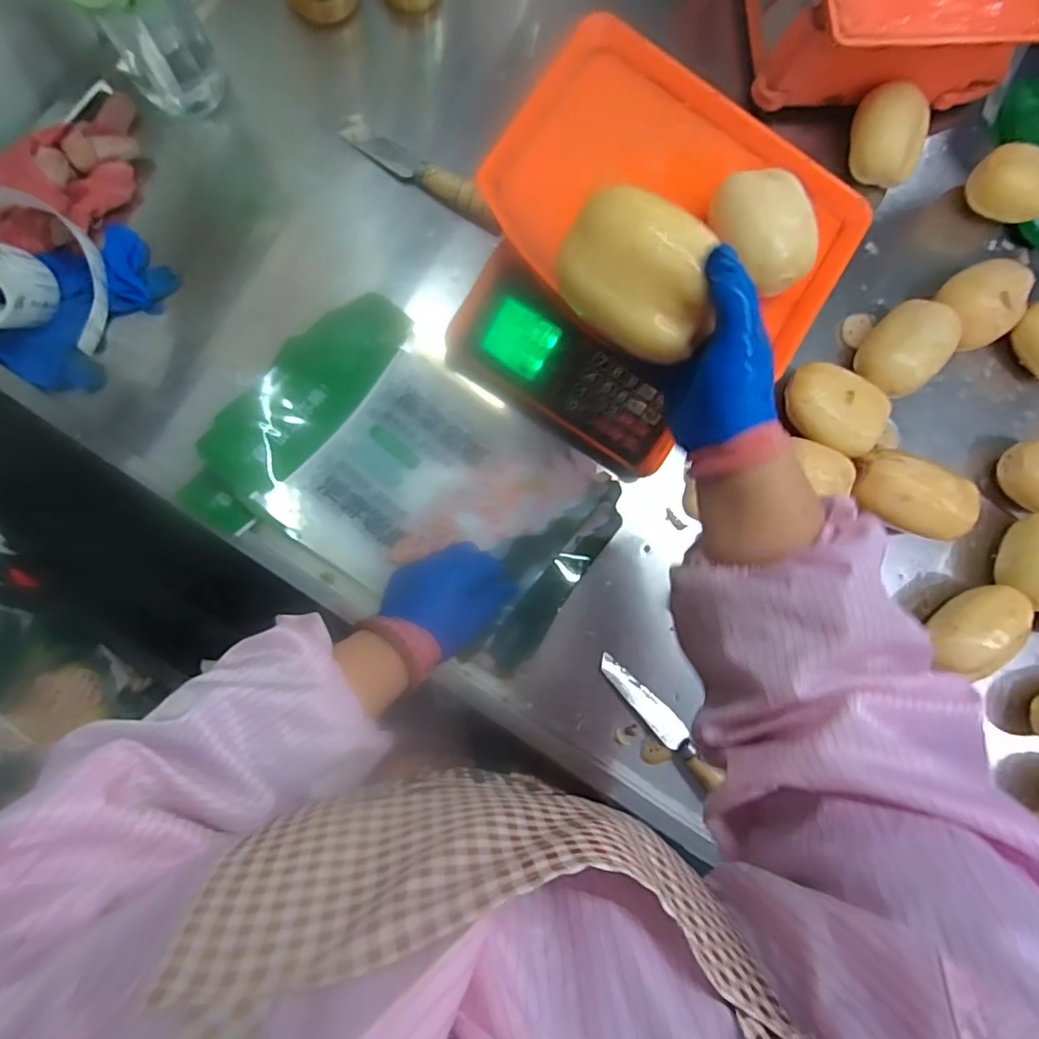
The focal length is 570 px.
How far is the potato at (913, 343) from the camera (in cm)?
57.4
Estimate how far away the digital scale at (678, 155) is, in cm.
50.6
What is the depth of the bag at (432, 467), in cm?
51.8
